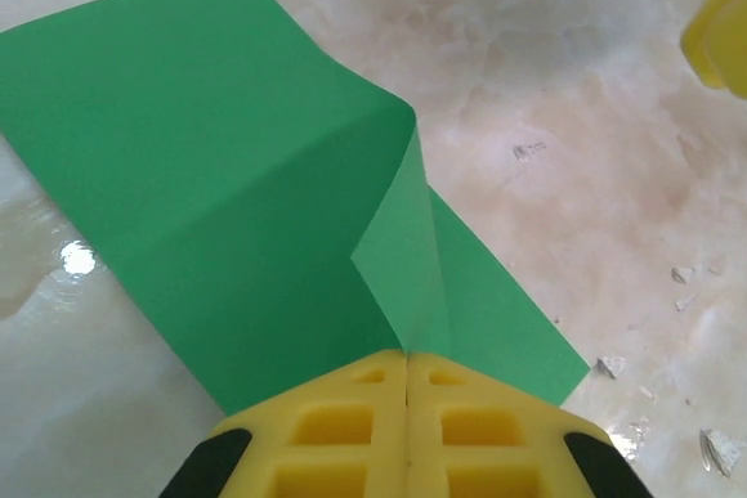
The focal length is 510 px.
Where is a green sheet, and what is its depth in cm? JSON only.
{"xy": [241, 176], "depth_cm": 15.6}
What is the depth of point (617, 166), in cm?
19.5
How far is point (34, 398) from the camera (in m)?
0.122
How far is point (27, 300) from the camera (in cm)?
12.9
